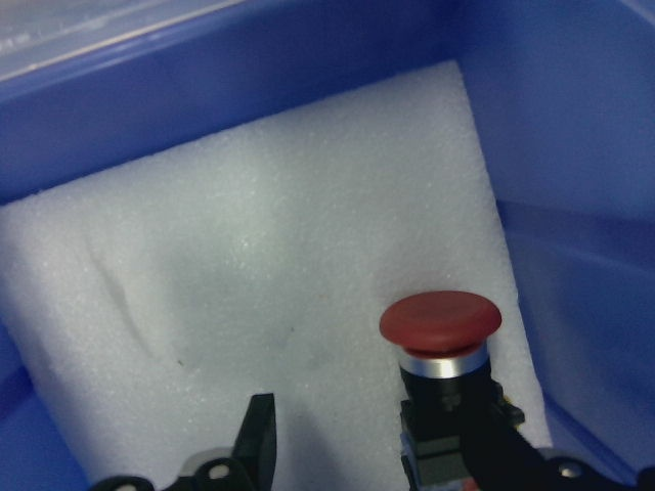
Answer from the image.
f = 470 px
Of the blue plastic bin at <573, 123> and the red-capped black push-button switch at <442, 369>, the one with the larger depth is the red-capped black push-button switch.
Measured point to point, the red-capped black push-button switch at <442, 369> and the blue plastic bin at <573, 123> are eight centimetres apart.
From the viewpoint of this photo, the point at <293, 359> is seventeen centimetres away.
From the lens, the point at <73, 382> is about sixteen centimetres away.
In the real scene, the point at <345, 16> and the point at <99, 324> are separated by thirteen centimetres, point to point.
